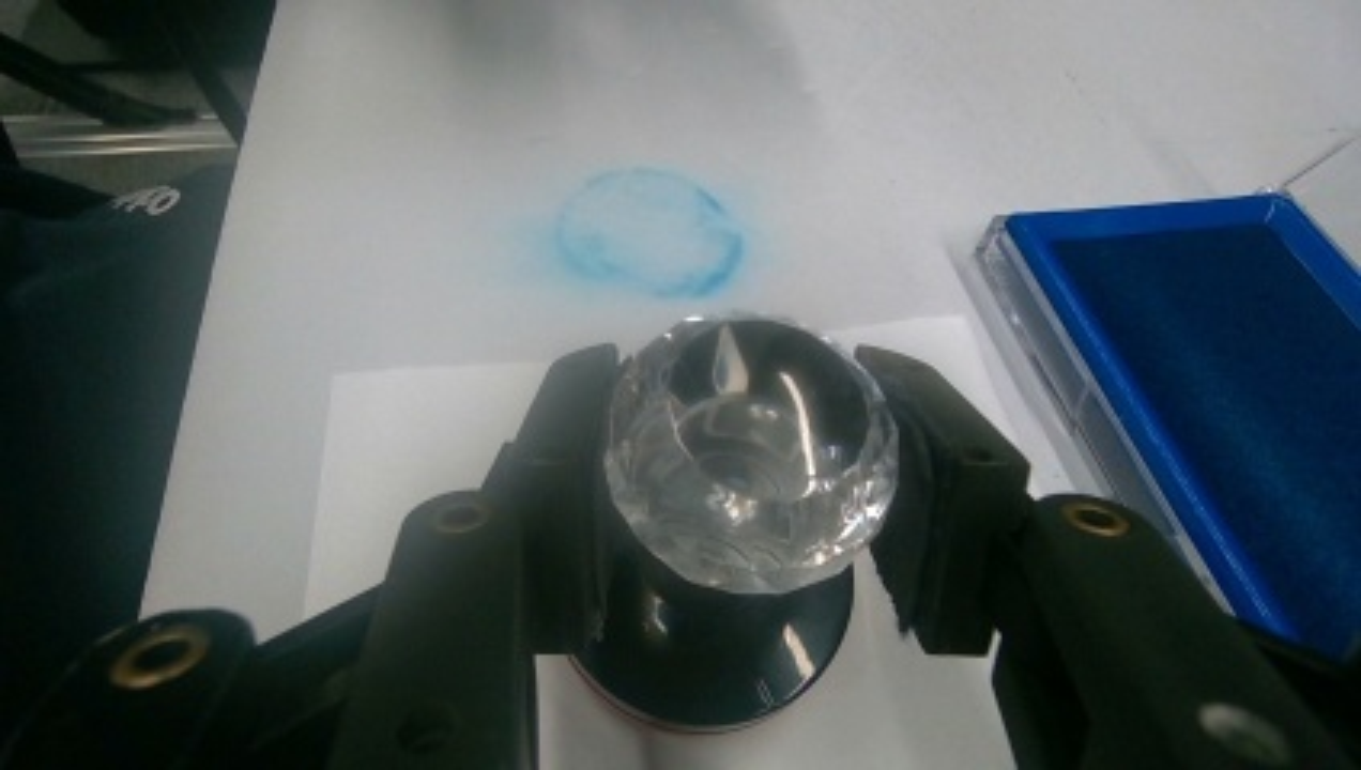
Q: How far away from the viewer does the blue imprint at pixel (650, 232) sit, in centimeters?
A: 18.2cm.
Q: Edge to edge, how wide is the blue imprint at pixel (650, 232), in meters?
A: 0.049m.
